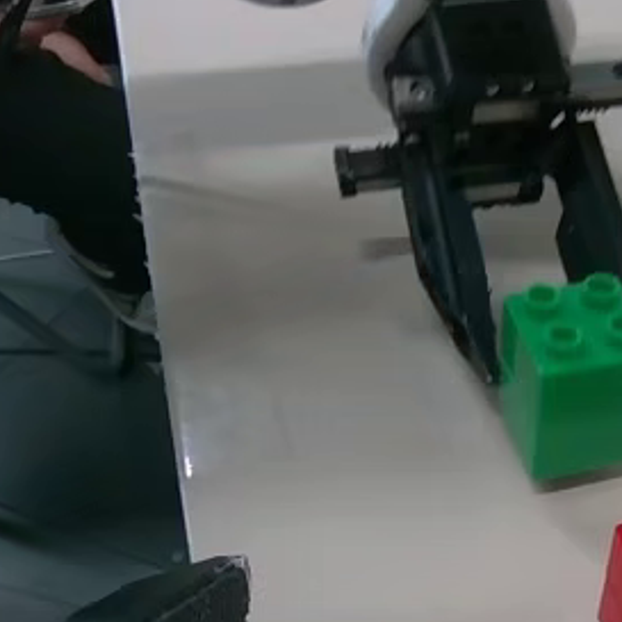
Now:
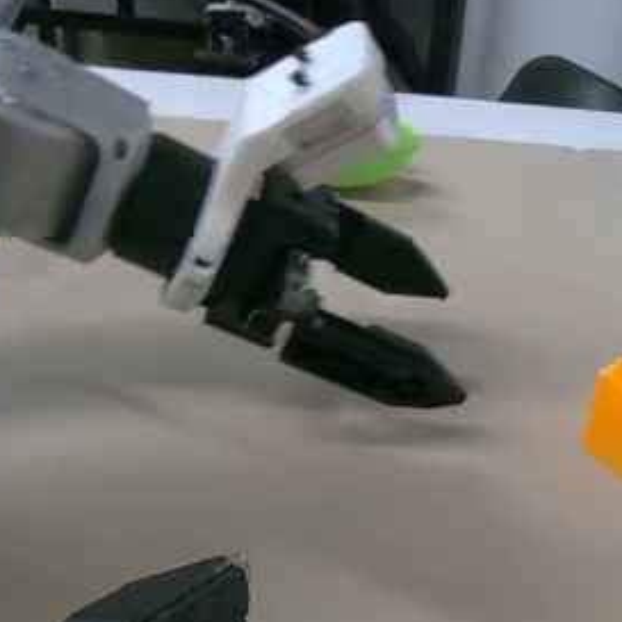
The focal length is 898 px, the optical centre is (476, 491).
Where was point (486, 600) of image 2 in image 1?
out of view
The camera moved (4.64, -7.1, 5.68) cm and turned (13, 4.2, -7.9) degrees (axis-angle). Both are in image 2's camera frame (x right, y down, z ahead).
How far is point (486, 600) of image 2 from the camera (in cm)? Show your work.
Match in image 1: out of view, so can't triangulate
Estimated depth ≈ 29.7 cm
